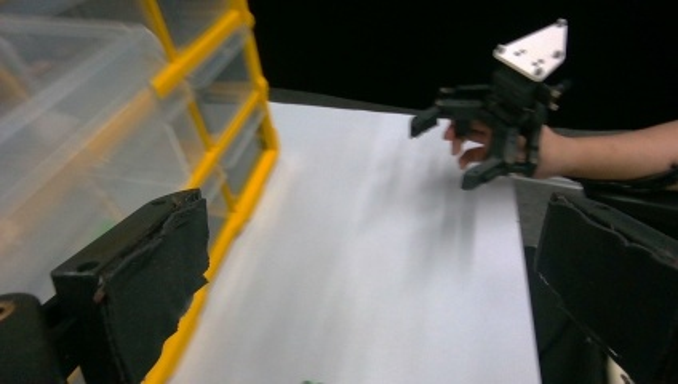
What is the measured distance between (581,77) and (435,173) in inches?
45.74

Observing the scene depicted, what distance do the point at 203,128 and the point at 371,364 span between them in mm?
276

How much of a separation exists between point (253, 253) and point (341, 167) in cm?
18.0

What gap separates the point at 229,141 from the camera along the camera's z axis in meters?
0.38

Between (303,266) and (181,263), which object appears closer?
(181,263)

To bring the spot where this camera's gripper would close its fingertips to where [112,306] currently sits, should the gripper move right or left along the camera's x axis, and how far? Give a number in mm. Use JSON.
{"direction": "left", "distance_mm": 48}

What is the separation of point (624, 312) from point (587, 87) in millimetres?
1570

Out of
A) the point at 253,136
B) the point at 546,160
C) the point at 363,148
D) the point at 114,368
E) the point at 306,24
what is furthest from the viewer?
the point at 306,24

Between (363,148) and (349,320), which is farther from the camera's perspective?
(363,148)

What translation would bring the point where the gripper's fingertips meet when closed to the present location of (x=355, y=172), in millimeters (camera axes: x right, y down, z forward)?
(15, -37, 387)

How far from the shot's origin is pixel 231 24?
35.4cm

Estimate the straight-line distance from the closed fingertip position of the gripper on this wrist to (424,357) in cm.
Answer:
26.6

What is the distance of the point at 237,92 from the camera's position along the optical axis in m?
0.39

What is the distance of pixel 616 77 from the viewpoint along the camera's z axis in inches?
48.88

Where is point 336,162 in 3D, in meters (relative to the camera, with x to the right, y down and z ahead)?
(-0.003, -0.045, 0.516)

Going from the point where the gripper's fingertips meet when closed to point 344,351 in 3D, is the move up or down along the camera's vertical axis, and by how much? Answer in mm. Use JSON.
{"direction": "down", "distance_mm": 144}

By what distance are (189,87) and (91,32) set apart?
166 millimetres

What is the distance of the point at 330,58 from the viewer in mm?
1502

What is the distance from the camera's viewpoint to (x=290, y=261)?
40.2cm

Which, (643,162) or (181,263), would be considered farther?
(643,162)

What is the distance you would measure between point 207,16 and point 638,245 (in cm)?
36.3

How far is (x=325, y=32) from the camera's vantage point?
142.9 centimetres

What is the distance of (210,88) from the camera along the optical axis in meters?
0.34

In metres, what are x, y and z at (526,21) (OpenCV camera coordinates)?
(0.652, -0.593, 1.195)

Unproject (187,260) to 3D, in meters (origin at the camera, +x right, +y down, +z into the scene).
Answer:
(-0.035, 0.016, 0.081)

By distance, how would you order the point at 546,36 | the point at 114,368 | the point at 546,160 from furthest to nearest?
1. the point at 546,160
2. the point at 546,36
3. the point at 114,368

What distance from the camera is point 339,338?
33.9 centimetres
